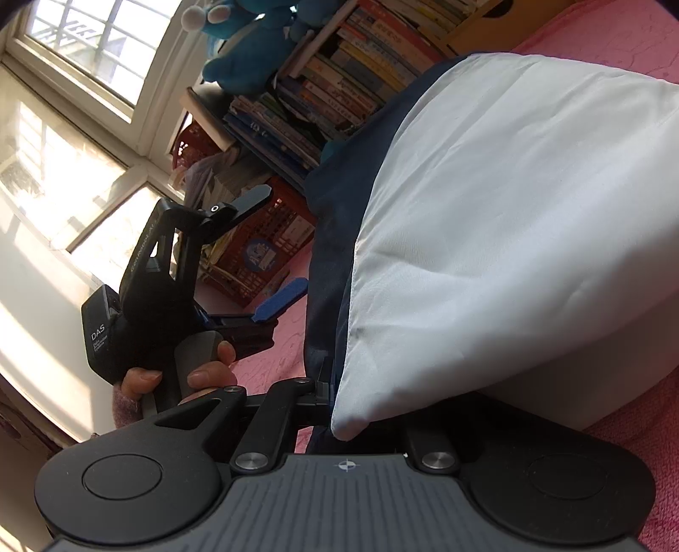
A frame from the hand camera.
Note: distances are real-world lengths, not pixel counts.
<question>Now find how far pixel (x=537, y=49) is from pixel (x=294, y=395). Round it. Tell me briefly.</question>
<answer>46 cm or so.</answer>
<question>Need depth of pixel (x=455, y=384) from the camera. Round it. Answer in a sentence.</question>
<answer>Its depth is about 6 cm.</answer>
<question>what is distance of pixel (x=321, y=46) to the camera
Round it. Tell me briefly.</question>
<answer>41 cm from the camera.</answer>
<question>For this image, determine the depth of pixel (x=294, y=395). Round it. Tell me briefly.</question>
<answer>9 cm.</answer>
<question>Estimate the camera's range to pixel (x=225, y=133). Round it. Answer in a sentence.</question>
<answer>It's roughly 50 cm from the lens.</answer>
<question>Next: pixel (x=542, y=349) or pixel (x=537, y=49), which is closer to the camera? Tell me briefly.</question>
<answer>Pixel (x=542, y=349), it seems.</answer>
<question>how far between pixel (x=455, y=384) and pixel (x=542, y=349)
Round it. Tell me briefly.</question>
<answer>Roughly 2 cm in a straight line.</answer>
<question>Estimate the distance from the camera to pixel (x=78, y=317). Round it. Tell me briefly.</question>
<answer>50 cm.</answer>
